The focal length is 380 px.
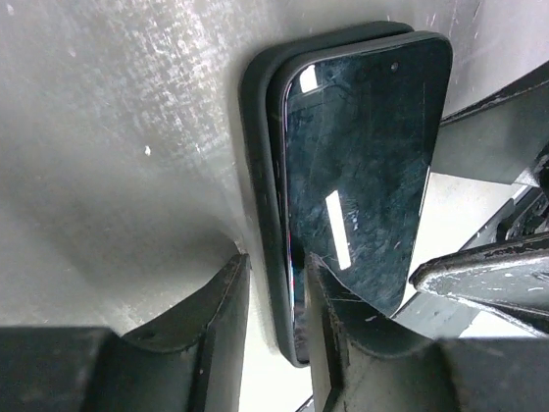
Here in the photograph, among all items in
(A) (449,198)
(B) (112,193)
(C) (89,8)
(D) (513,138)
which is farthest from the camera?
(A) (449,198)

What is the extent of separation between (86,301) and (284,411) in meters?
0.153

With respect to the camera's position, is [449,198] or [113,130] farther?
[449,198]

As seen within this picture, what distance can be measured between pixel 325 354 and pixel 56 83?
8.7cm

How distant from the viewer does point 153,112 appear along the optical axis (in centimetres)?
10.6

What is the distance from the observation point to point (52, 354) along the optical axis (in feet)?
0.108

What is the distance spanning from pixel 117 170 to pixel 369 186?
90mm

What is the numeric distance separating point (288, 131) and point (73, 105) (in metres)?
0.058

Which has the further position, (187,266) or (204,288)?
(187,266)

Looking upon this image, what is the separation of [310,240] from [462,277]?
0.053 m

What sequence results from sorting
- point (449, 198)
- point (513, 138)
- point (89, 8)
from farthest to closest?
point (449, 198), point (513, 138), point (89, 8)

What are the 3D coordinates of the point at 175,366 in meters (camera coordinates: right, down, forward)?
(-0.012, 0.020, 0.047)

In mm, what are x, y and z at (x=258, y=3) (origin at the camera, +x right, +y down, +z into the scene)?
(-5, -59, 113)

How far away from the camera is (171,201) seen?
12.1 centimetres

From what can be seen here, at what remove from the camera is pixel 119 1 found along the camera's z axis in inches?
3.59

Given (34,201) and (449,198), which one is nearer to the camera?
(34,201)

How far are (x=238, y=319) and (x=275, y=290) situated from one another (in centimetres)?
4.9

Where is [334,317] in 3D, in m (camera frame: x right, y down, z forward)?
(0.013, 0.025, 0.085)

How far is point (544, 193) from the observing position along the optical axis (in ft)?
0.608

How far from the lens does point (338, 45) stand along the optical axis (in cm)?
12.0

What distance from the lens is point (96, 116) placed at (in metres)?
0.098

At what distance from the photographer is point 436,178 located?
221mm

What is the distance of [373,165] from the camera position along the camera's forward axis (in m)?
0.142
